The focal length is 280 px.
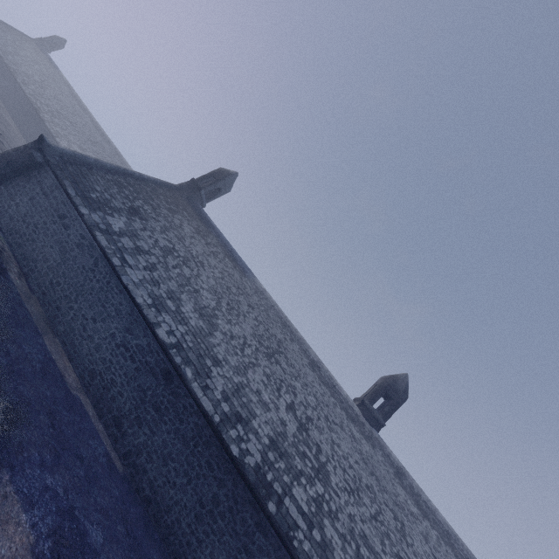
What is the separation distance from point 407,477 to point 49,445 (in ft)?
54.3

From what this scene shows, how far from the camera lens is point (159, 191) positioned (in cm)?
1791

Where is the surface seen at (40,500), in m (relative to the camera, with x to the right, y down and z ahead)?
(-4.61, 4.27, 5.39)

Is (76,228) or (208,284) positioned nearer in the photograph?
(76,228)

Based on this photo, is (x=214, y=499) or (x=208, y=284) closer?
(x=214, y=499)

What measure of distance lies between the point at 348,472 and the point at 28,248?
54.2 ft

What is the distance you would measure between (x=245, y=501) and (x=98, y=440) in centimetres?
493

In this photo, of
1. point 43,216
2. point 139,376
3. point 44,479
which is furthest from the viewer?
point 43,216

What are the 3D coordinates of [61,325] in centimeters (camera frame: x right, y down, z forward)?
(-802, 169, 1028)

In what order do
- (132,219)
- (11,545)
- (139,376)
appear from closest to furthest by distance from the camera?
(11,545) < (139,376) < (132,219)

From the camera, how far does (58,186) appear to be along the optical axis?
41.3 feet

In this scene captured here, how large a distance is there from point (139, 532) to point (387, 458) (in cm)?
1274

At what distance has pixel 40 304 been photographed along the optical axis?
10.5m

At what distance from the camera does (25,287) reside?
404 inches

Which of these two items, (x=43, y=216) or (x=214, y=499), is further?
(x=43, y=216)

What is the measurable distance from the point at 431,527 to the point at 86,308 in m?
18.8

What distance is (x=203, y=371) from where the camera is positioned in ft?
34.9

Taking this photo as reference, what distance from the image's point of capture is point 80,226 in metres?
11.9

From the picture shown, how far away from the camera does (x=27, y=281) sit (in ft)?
35.1

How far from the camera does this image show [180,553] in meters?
8.18

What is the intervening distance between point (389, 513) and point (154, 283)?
1461 centimetres

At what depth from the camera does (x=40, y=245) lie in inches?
448

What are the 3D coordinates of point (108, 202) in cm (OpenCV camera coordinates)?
(-840, -380, 1375)
